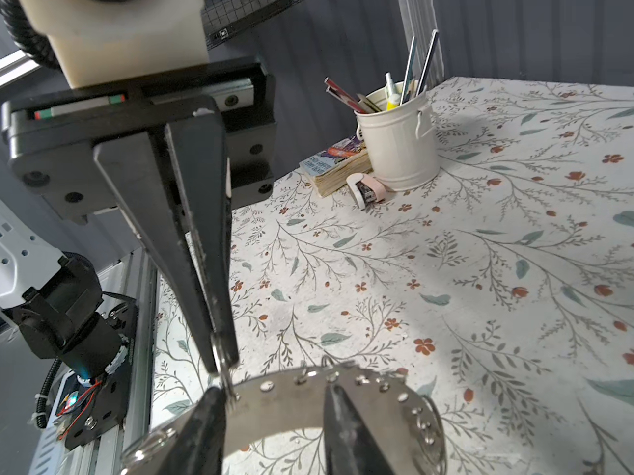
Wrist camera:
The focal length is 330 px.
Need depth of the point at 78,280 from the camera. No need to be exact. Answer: 363mm or so.
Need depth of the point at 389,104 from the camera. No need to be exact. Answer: 421mm or so.
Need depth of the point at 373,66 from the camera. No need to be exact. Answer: 741mm or so.
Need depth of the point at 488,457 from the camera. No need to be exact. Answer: 237mm or so.
